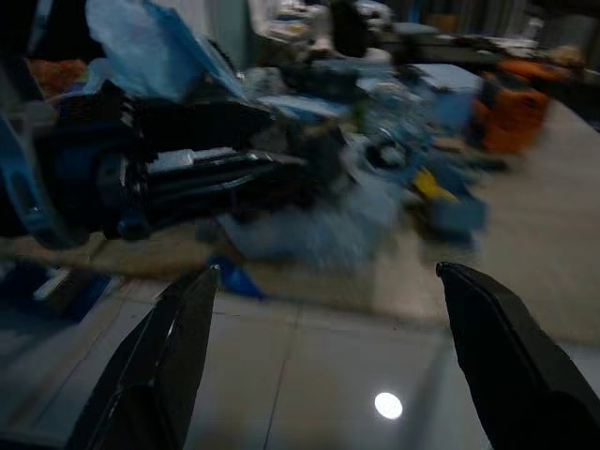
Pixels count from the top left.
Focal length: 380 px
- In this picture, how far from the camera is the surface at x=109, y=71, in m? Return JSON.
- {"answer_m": 0.456}
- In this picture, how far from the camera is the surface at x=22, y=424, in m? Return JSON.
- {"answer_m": 0.875}
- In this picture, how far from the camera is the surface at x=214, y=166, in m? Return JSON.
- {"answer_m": 0.185}
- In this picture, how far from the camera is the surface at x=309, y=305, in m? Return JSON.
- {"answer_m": 0.259}
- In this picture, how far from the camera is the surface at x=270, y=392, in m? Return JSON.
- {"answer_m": 0.922}
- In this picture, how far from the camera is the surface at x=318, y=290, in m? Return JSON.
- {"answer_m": 0.268}
